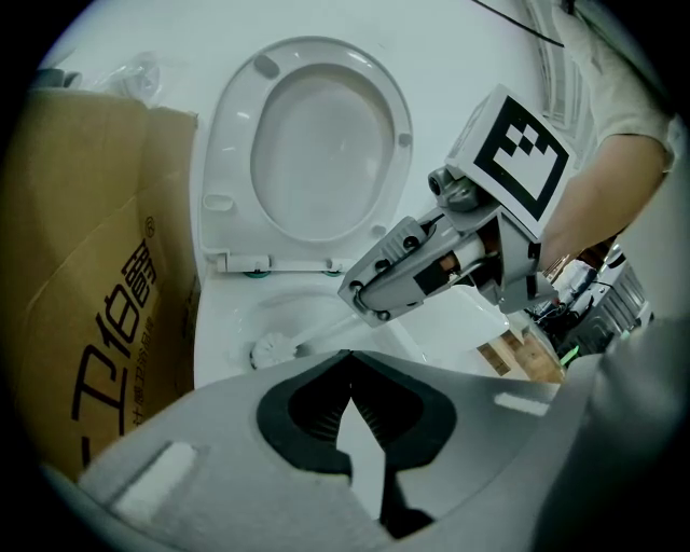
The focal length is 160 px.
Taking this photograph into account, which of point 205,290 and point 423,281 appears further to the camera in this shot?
point 205,290

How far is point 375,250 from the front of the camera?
0.139 metres

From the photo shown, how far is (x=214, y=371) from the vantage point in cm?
14.2

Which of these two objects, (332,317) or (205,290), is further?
(332,317)

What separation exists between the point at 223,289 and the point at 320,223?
0.671ft

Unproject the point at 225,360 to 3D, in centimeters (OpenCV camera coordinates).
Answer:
(-16.0, 11.6, 17.0)

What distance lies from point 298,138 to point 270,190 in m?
0.090

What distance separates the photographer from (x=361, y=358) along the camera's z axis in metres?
0.094

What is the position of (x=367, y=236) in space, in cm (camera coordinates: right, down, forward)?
(4.4, -8.0, 34.8)

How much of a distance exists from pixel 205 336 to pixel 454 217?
294 mm

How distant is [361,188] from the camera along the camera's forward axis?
0.291 metres

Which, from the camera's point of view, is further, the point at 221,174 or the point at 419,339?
the point at 419,339

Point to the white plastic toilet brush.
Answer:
(272, 347)

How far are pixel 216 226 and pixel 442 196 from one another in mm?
278

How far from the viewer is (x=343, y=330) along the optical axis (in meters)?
0.393

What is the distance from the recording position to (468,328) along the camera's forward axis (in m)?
0.619

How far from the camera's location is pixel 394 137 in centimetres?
24.7

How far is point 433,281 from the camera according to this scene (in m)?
0.105

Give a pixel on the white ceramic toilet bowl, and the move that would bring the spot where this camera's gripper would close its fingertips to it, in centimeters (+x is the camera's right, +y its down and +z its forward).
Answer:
(212, 325), offset (-19.3, 1.9, 7.2)
